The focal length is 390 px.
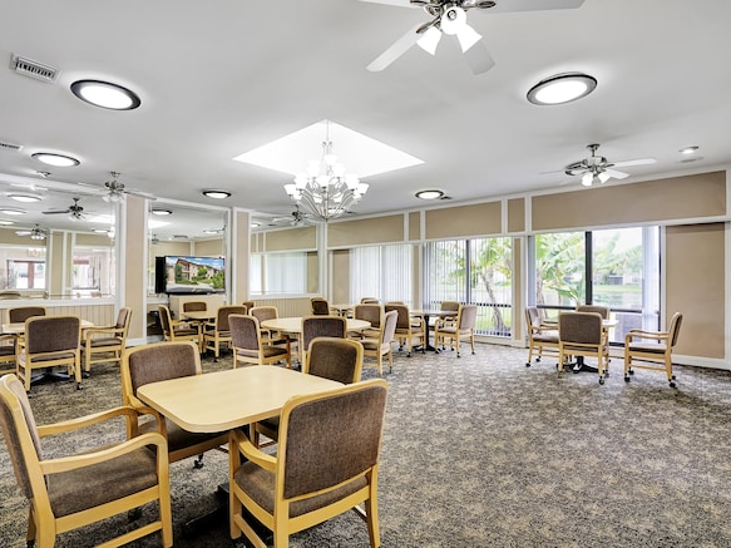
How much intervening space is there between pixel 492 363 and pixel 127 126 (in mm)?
5510

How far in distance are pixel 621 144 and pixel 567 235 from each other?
2420 millimetres

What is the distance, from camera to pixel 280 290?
1076 centimetres

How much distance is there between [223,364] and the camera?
571cm

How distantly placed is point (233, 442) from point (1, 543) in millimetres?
1253

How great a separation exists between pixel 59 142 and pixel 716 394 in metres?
7.80

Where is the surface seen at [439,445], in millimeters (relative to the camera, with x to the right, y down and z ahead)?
(567, 1314, 2958)

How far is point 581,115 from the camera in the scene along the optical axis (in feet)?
12.3

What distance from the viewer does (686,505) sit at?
219 centimetres

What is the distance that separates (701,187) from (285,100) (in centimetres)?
574

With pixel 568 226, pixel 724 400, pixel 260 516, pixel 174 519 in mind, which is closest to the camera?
pixel 260 516

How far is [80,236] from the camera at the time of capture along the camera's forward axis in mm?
11442

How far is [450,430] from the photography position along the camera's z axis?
3.25 m

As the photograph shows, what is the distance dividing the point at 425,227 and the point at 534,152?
3.64 metres

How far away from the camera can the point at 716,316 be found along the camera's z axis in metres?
5.35

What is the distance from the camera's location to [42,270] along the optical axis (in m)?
10.8

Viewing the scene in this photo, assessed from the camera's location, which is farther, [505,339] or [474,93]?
[505,339]

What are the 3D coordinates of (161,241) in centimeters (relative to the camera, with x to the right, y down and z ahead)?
(-762, -121, 1448)

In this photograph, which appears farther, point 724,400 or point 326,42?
point 724,400

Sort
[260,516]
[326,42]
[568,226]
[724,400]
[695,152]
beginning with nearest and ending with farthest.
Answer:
[260,516] < [326,42] < [724,400] < [695,152] < [568,226]

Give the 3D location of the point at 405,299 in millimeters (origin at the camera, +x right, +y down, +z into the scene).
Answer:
(907, 566, 8722)

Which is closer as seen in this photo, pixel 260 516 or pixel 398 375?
pixel 260 516

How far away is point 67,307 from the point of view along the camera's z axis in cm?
646
